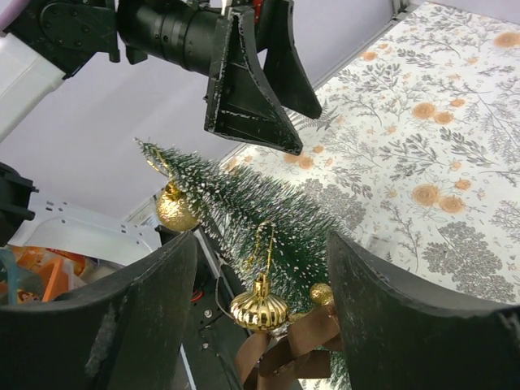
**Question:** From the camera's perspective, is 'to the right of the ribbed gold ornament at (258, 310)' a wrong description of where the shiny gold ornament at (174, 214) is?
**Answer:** Yes.

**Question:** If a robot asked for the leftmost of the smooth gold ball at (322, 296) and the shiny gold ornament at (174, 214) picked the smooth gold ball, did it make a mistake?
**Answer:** Yes.

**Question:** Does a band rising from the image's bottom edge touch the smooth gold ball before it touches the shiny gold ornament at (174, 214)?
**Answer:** Yes.

